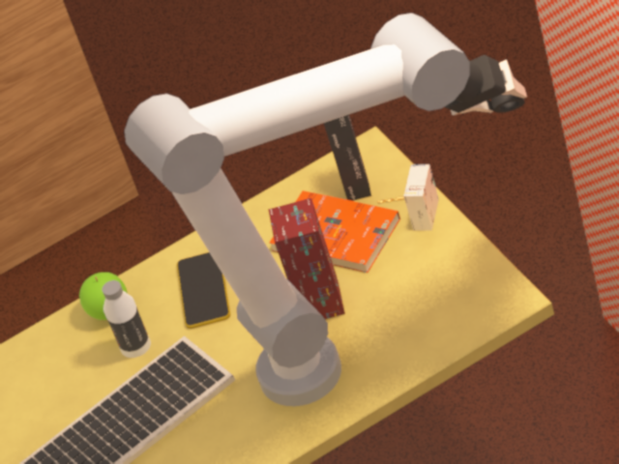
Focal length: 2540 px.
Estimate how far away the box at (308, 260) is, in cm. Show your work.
Real span ~ 7.3 cm
Opposite edges: (284, 268), (329, 254)
Span in the image = sqrt((329 - 284)**2 + (268 - 254)**2) = 47 px
Depth = focal length * real span / span in the image = 2540 * 7.3 / 47 = 394.5 cm
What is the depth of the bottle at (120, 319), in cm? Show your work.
Real span ~ 5.0 cm
Opposite edges: (109, 324), (139, 312)
Span in the image = sqrt((139 - 109)**2 + (324 - 312)**2) = 32 px
Depth = focal length * real span / span in the image = 2540 * 5.0 / 32 = 396.9 cm
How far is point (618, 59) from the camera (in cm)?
413.1
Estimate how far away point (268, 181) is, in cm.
537.7
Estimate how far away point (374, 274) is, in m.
4.051
